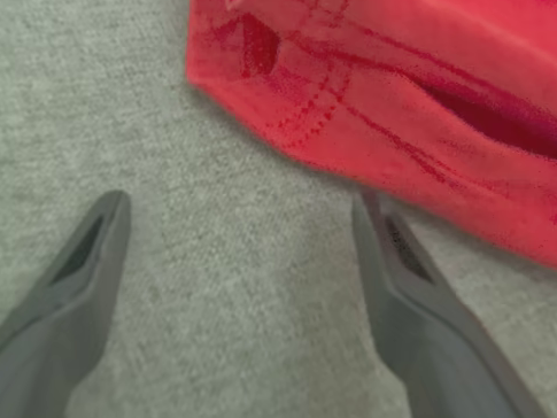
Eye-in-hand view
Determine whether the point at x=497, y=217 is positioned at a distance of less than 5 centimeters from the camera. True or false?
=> False.
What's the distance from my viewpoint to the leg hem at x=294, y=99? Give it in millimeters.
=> About 108 millimeters.
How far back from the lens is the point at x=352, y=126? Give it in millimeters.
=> About 108 millimeters.
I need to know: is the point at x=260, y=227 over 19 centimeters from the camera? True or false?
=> False.
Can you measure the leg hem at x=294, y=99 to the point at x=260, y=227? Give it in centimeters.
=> About 2.6 centimeters.
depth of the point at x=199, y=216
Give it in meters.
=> About 0.098 meters.
